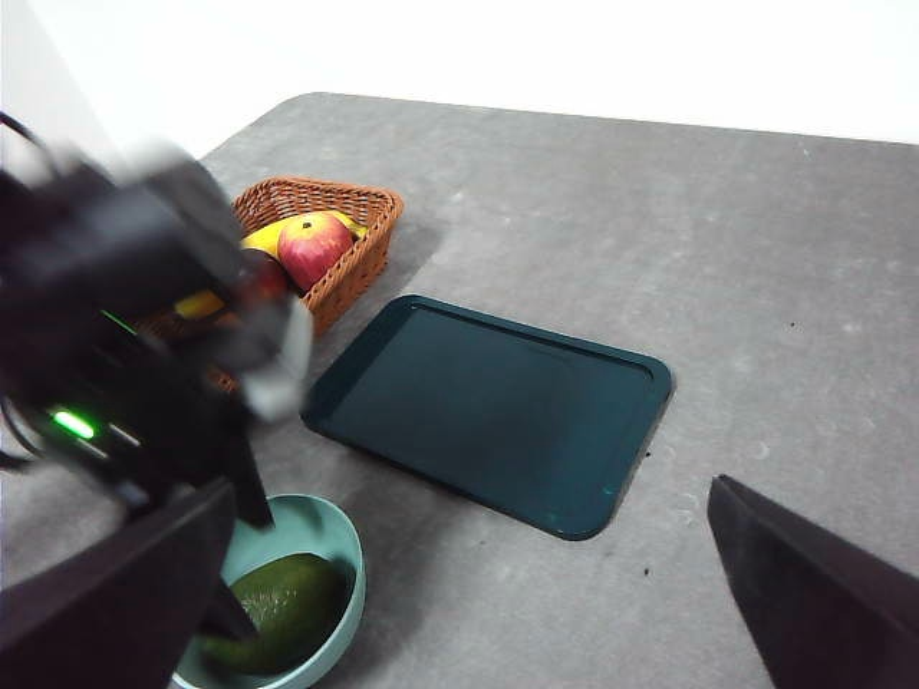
Question: Along the approach axis, how far is the dark tray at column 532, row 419 ahead of the jaws? Don't use digits.
Answer: thirty-two centimetres

Question: Left or right: where is the dark tray relative to the jaws?
Answer: right

Question: Work out how far left or right the teal bowl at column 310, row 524 is from the claw. Don't use digits.
Answer: left: ten centimetres

Question: Is it an upward or downward move in the gripper's image to point at the teal bowl?
Answer: down

